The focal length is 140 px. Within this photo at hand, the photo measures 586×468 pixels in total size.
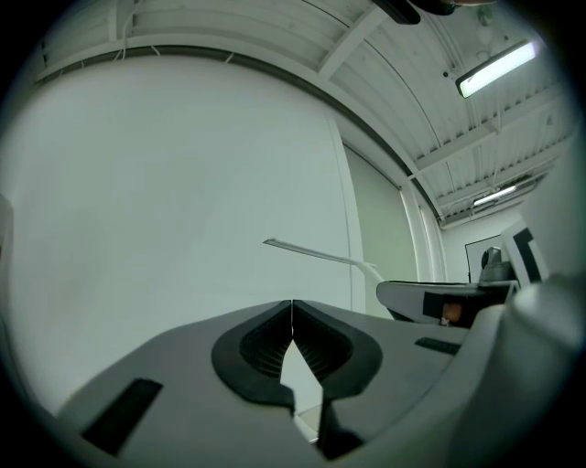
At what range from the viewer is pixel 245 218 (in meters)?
0.375

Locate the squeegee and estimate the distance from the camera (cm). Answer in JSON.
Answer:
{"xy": [316, 253], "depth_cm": 45.4}

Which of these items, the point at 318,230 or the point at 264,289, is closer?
the point at 264,289

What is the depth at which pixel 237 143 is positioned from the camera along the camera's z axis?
0.425m

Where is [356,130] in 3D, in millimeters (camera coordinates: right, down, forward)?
(648, -1044, 1127)

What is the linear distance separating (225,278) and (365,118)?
1.712m

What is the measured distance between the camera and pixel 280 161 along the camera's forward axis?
49.4cm

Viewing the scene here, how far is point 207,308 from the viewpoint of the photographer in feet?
0.886

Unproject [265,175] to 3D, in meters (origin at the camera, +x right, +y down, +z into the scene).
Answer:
(-0.089, -0.199, 0.445)

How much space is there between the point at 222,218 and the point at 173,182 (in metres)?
0.180

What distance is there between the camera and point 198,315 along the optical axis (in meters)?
0.255

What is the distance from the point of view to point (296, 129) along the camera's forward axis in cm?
61.0

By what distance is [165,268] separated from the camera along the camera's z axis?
248 millimetres

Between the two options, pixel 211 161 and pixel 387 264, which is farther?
pixel 387 264

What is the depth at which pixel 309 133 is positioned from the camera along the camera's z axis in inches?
25.79

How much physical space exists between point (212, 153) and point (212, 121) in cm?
18.4

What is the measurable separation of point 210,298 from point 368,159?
72.74 inches

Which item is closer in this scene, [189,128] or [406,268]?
[189,128]
